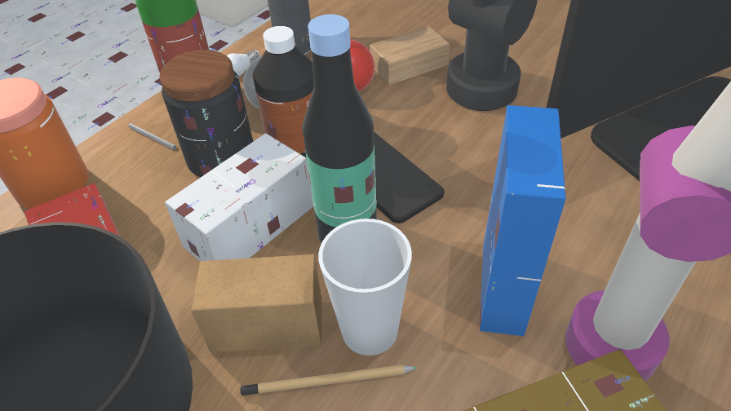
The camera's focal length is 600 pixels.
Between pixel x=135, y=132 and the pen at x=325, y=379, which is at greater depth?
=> pixel x=135, y=132
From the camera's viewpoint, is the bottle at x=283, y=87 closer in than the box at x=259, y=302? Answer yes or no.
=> no
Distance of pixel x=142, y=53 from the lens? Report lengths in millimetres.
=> 1952 mm
